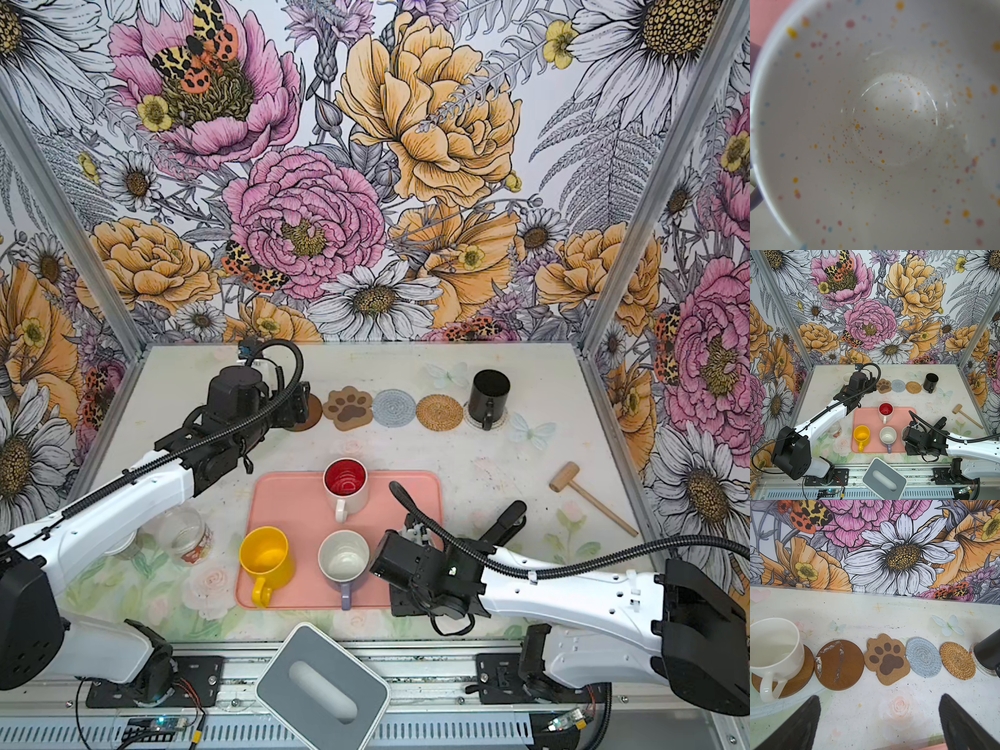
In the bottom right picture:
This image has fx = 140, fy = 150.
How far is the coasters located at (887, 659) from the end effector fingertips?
26.9 centimetres

